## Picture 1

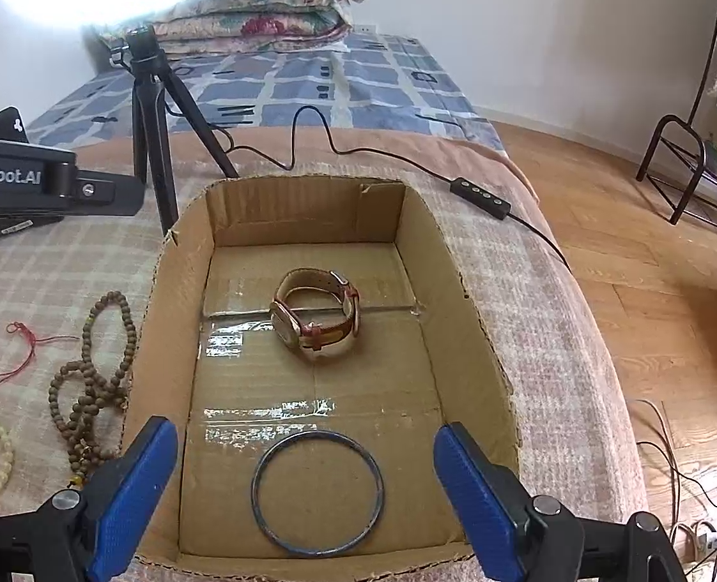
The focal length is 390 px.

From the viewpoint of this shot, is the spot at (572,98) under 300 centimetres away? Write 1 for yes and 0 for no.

1

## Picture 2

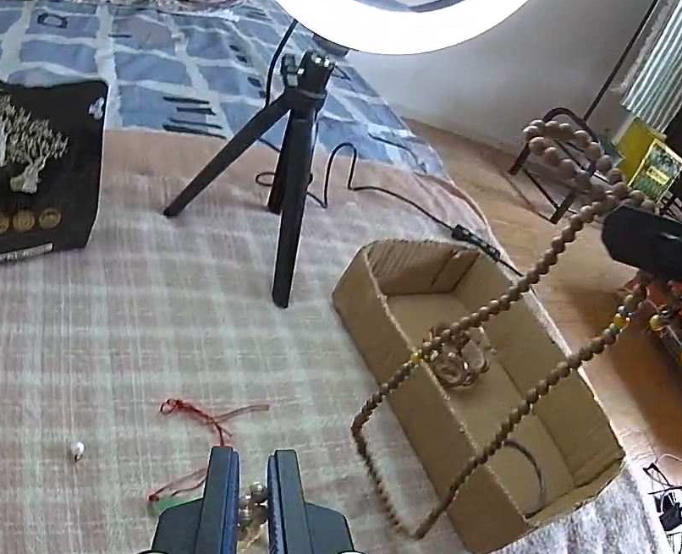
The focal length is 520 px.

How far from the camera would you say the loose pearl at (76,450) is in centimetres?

25.9 centimetres

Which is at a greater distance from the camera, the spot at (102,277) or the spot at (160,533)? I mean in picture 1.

the spot at (102,277)

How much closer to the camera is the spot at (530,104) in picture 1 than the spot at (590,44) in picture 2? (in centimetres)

52.6 centimetres

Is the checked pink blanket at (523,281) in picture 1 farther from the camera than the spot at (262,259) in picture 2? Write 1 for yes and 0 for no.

0

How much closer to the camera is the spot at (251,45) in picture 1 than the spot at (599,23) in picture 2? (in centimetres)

103.7 centimetres

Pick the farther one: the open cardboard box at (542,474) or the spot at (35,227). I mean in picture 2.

the open cardboard box at (542,474)

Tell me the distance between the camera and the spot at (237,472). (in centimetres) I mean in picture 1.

18.8 centimetres

